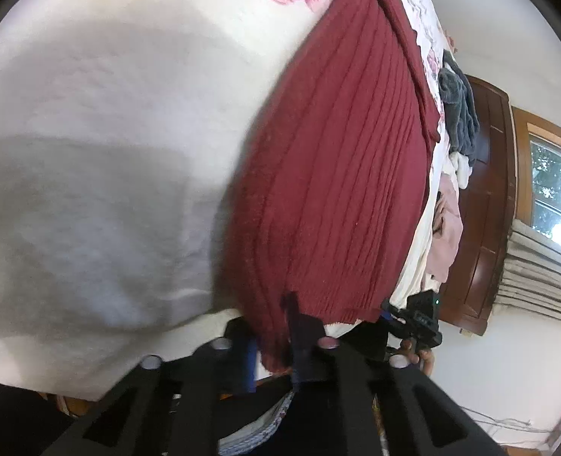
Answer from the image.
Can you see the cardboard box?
no

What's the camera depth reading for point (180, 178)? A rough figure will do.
Estimated at 7 centimetres.

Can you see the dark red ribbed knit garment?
yes

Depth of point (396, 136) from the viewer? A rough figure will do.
The camera is 22 centimetres from point (396, 136).

